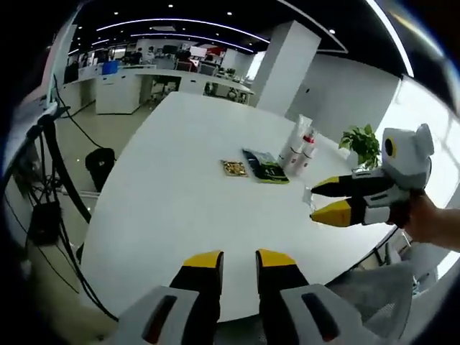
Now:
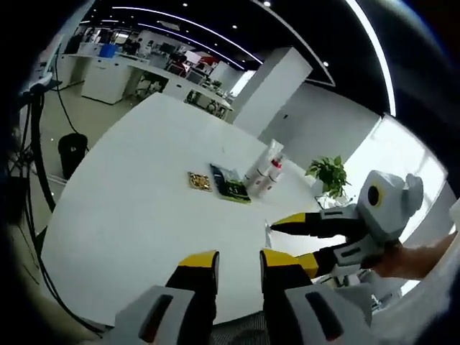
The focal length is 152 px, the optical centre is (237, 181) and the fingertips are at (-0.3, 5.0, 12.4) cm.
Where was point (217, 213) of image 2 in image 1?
[256, 198]
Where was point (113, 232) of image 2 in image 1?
[152, 233]
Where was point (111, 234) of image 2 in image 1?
[150, 235]
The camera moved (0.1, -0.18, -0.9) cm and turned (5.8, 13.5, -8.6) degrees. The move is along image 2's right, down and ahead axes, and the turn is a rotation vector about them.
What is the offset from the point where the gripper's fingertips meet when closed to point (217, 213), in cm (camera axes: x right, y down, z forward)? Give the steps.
In image 1: (256, 198)
Lens distortion: small
Without the rotation = (256, 198) rotated by (-5.8, -13.5, 8.6) degrees = (216, 214)
Disparity in x = 216 - 217 = -1 px, too small to triangulate
Depth ≈ 34.6 cm
Right of the camera ≈ -4.7 cm
Down from the camera ≈ 7.4 cm
Offset = (right, down, depth) - fingertips = (-4.7, 7.4, 34.6) - (-0.3, 5.0, 12.4) = (-4.4, 2.4, 22.2) cm
Between the fingers? no
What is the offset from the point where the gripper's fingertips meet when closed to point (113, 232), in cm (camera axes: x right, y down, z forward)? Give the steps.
In image 1: (152, 233)
Lens distortion: too large to triangulate
Depth ≈ 16.5 cm
Right of the camera ≈ -18.9 cm
Down from the camera ≈ 7.7 cm
Offset = (right, down, depth) - fingertips = (-18.9, 7.7, 16.5) - (-0.3, 5.0, 12.4) = (-18.6, 2.7, 4.1) cm
Between the fingers? no
